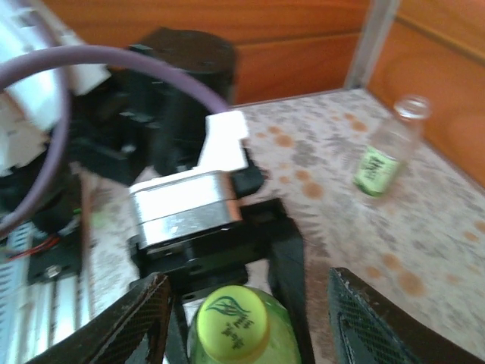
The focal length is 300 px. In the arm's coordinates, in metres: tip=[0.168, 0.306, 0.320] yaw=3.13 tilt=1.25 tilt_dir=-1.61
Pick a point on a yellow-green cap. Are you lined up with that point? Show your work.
Yellow-green cap: pixel (233, 326)
Going straight down, the gripper lands at: (244, 317)
Offset right in the image: about -0.004 m
Offset up in the image: about -0.003 m
Image right, in the arm's axes = (cos(yaw), sin(yaw)) = (cos(3.13), sin(3.13)) = (-1.000, 0.012)
Image up, in the arm's axes = (-sin(yaw), cos(yaw)) = (-0.012, -1.000)
Move = offset right * image right + offset up * image up = -0.004 * (-1.000, 0.012) + (-0.003) * (-0.012, -1.000) = (0.004, 0.003) m
Goal = tip + move = (0.168, 0.306) + (0.004, 0.003) = (0.172, 0.309) m
Length of the move = sqrt(0.004^2 + 0.003^2) = 0.005 m
Lined up (within 0.02 m)? 0.005 < 0.02, so yes
